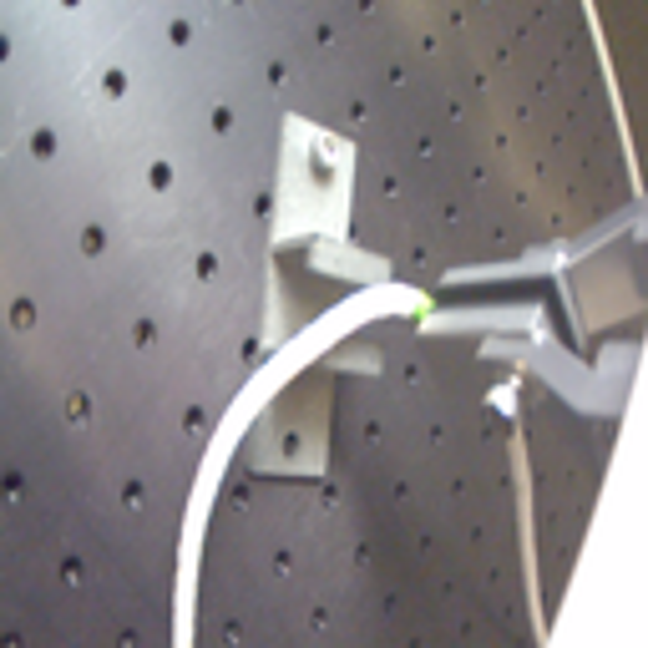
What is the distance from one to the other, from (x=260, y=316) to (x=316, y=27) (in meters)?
0.08

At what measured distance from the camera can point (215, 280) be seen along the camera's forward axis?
0.16 m

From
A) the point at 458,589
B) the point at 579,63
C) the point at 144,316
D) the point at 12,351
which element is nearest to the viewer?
the point at 12,351

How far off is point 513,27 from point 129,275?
0.719 ft

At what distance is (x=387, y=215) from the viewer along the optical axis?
0.20 metres

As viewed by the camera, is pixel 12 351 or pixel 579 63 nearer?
pixel 12 351

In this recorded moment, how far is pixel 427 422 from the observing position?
21.5 cm

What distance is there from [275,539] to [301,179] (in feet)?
0.30

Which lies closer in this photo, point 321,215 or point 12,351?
point 12,351

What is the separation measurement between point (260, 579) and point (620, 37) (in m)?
0.39

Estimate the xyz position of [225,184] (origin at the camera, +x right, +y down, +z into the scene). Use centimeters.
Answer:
(-3.2, -3.3, 16.2)

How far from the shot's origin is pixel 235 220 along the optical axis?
16.4 centimetres

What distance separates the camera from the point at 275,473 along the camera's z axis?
0.560 feet

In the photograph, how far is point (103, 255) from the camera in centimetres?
13.9

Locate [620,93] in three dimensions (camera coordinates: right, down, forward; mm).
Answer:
(229, -139, 361)

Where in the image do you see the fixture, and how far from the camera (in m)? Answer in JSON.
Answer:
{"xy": [316, 255], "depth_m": 0.148}

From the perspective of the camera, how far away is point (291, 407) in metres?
0.17

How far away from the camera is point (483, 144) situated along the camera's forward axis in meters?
0.24
